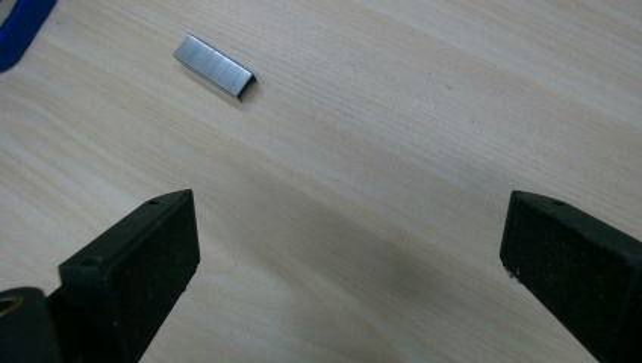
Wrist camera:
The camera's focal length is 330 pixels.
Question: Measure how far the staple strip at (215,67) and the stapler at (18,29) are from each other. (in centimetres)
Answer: 9.6 centimetres

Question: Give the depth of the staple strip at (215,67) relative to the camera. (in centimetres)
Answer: 14.1 centimetres

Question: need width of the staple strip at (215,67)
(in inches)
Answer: 0.5 inches

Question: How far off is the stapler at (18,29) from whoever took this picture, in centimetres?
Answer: 15.1 centimetres

